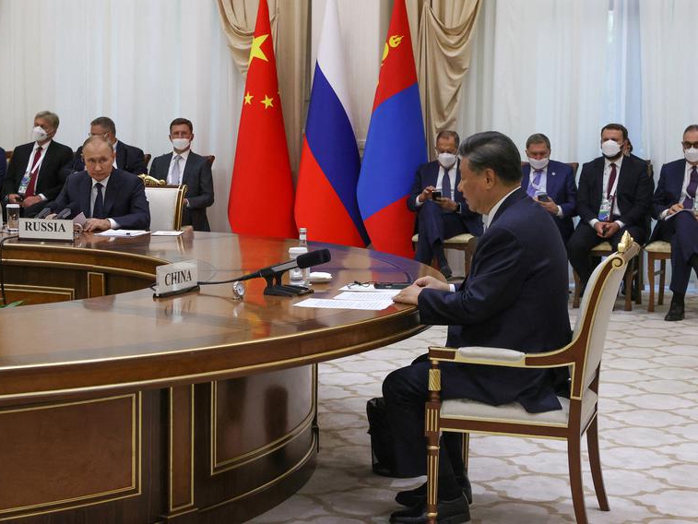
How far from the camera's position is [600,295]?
2.66 metres

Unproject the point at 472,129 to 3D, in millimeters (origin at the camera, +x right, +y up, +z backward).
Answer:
(1062, 1138, -8168)

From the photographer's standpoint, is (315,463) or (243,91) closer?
(315,463)

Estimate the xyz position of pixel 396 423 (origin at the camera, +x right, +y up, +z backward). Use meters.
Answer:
(0.14, -0.49, -2.86)

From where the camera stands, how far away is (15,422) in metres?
2.22

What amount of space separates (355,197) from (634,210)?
217 centimetres

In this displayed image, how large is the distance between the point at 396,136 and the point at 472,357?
5001mm

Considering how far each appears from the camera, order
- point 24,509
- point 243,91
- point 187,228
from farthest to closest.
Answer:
point 243,91 → point 187,228 → point 24,509

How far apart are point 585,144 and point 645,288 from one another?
1.39 meters

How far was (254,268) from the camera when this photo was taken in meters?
3.61

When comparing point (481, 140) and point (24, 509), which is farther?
point (481, 140)

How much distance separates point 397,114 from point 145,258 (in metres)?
3.88

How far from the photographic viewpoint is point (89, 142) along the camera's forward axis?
16.7ft

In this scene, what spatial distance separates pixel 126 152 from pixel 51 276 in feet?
11.6

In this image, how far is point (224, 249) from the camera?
433 centimetres

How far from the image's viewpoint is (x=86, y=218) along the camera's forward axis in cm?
516

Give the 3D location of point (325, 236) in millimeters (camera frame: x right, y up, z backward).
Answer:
(-186, 204, -7603)

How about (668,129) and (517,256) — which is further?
(668,129)

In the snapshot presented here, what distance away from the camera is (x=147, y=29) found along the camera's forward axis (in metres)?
8.59

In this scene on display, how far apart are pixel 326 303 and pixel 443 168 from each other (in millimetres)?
4706

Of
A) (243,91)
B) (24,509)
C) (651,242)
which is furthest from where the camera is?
(243,91)

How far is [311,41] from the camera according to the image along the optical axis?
829cm

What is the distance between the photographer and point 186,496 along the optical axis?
2587mm
